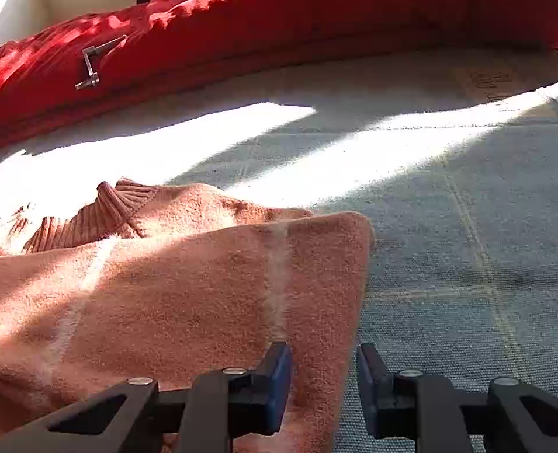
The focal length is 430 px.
What's the 3D distance the bulky red quilt at (282,4) to the pale green woven blanket at (545,214)?
(A) 773 millimeters
(B) 421 millimeters
(B)
What distance separates the bulky red quilt at (282,4) from the camera?
(A) 1099 millimeters
(B) 511 millimeters
(B)
From the camera, how far is the pale green woven blanket at (545,214)?
(A) 156 millimeters
(B) 246 millimeters
(B)
